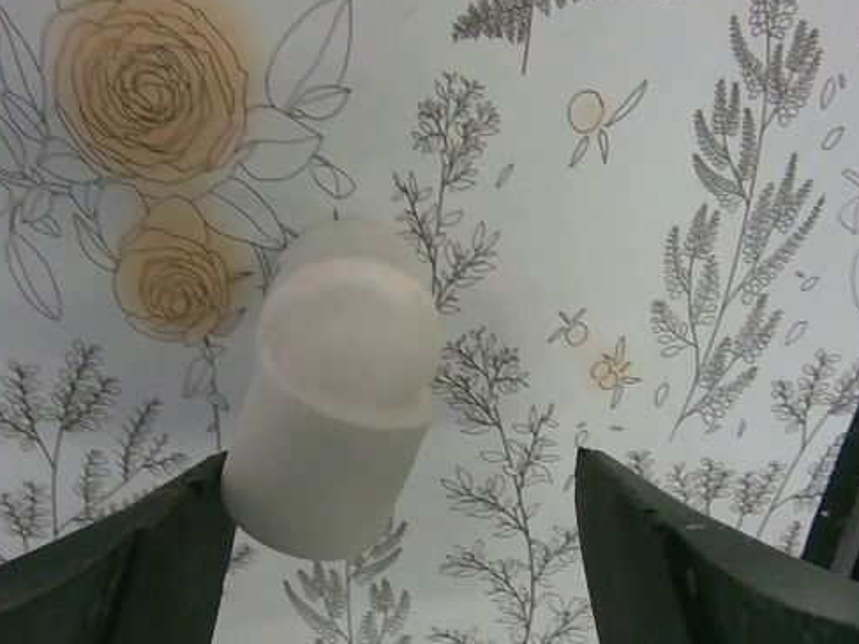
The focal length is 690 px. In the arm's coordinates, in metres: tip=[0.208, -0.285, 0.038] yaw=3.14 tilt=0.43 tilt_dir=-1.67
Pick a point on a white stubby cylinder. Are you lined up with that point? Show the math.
White stubby cylinder: pixel (334, 403)
Where the gripper would land: (401, 405)
Error right in the picture ≈ -0.013 m
Error up in the picture ≈ 0.027 m
Picture right, in the arm's axes = (cos(yaw), sin(yaw)) = (cos(3.14), sin(3.14)) = (-1.000, 0.002)
Picture up, in the arm's axes = (-sin(yaw), cos(yaw)) = (-0.002, -1.000)
Move = error right × picture right + error up × picture up = -0.013 × (-1.000, 0.002) + 0.027 × (-0.002, -1.000) = (0.013, -0.027) m
Target = tip + move = (0.208, -0.285) + (0.013, -0.027) = (0.221, -0.312) m
Length of the move = √(0.013² + (-0.027)²) = 0.030 m
Lined up (within 0.02 m)? 0.030 ≥ 0.02, so no
